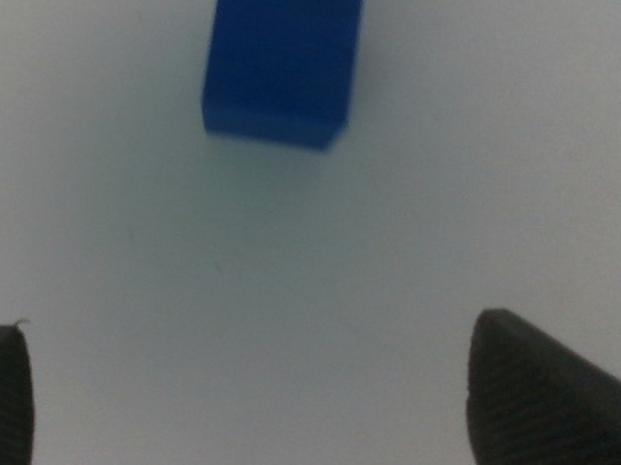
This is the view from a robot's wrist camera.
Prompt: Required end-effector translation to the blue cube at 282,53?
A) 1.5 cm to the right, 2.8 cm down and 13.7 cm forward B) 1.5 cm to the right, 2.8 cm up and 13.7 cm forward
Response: B

